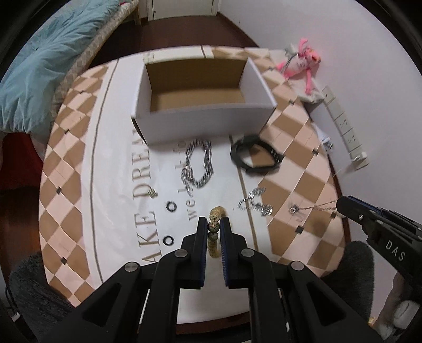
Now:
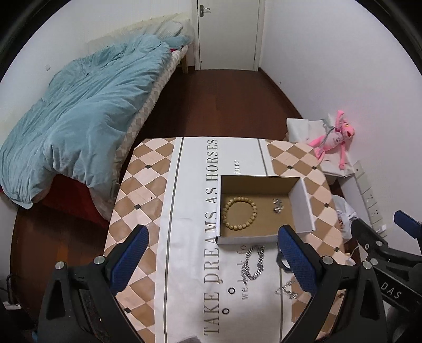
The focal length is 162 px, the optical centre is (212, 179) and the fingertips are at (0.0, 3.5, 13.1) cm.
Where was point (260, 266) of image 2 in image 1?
[208, 166]
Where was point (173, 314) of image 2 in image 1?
[104, 252]
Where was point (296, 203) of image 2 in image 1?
[247, 87]
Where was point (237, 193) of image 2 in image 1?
[172, 88]
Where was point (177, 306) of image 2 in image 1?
[107, 241]
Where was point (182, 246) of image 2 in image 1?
[107, 157]
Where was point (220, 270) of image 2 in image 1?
[153, 178]
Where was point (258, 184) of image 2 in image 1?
[194, 71]
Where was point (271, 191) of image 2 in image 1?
[216, 82]
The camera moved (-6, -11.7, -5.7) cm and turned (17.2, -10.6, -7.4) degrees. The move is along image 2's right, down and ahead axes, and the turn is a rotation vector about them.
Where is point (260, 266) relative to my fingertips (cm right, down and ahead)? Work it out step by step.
In image 1: (208, 166)
Lens distortion: too large to triangulate
Estimated depth ~ 27.3 cm
Right of the camera ~ 9.4 cm
Down from the camera ~ 17.0 cm
From the fingertips = (right, down, depth) - fingertips = (9.4, 17.0, 27.3) - (0.0, 3.5, 13.1) = (9.4, 13.5, 14.2) cm
If I closed now, would that point be between the fingertips? no
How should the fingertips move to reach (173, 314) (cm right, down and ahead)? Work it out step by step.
In image 1: (104, 252)
Lens distortion: too large to triangulate
Estimated depth ~ 21.8 cm
Right of the camera ~ -7.3 cm
Down from the camera ~ 25.1 cm
From the fingertips = (right, down, depth) - fingertips = (-7.3, 25.1, 21.8) - (0.0, 3.5, 13.1) = (-7.3, 21.6, 8.7) cm
If I closed now, would that point be between the fingertips? no
